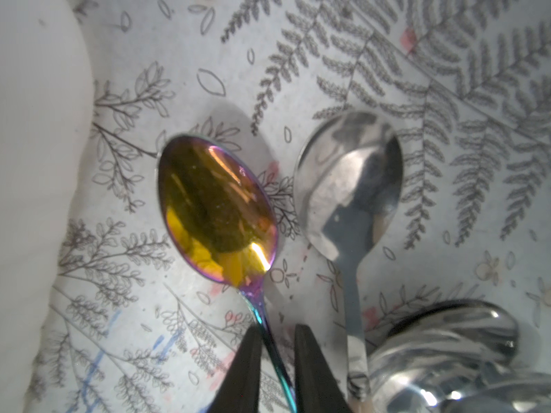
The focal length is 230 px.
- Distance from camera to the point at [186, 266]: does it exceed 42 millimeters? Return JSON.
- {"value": true}
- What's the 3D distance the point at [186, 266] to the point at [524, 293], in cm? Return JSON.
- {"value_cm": 13.8}
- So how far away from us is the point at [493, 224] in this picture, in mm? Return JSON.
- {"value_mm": 88}
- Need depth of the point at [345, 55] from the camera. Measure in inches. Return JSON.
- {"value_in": 2.9}
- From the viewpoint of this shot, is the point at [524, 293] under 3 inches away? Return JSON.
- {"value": false}
